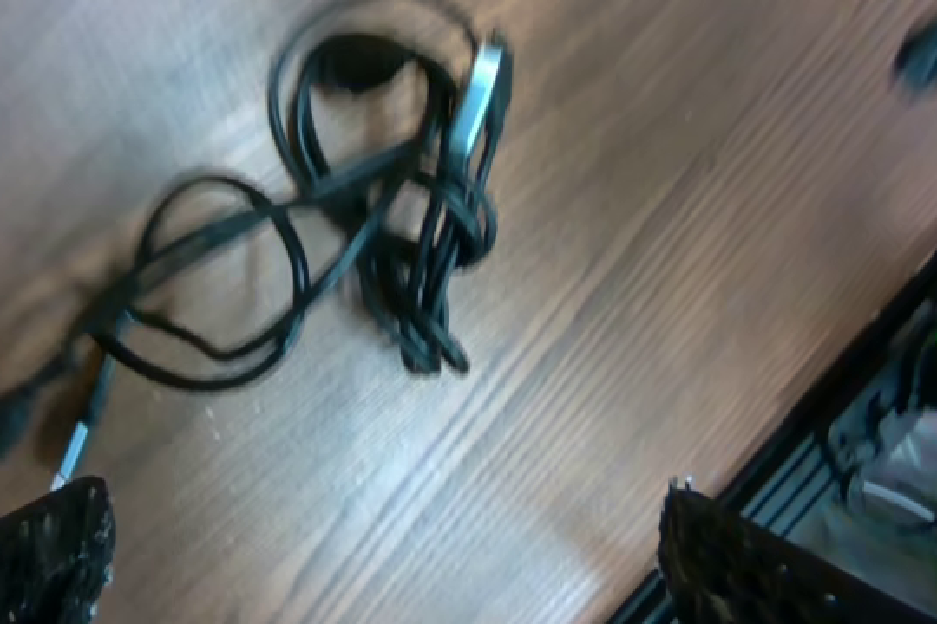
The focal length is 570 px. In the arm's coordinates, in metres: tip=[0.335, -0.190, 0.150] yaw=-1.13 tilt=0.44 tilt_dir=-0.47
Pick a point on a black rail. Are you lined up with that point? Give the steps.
Black rail: at (816, 409)
Where the gripper would land: (262, 323)
Error right in the image: about 0.365 m
Error up in the image: about -0.082 m
Image right, in the arm's axes = (cos(yaw), sin(yaw)) = (cos(-1.13), sin(-1.13)) = (0.427, -0.904)
Image up, in the arm's axes = (-sin(yaw), cos(yaw)) = (0.904, 0.427)
Move = error right * image right + error up * image up = 0.365 * (0.427, -0.904) + (-0.082) * (0.904, 0.427) = (0.082, -0.365) m
New position = tip + move = (0.335, -0.190) + (0.082, -0.365) = (0.417, -0.555) m
Distance to move = sqrt(0.082^2 + (-0.365)^2) = 0.374 m
Lined up (within 0.02 m)? 0.374 >= 0.02, so no
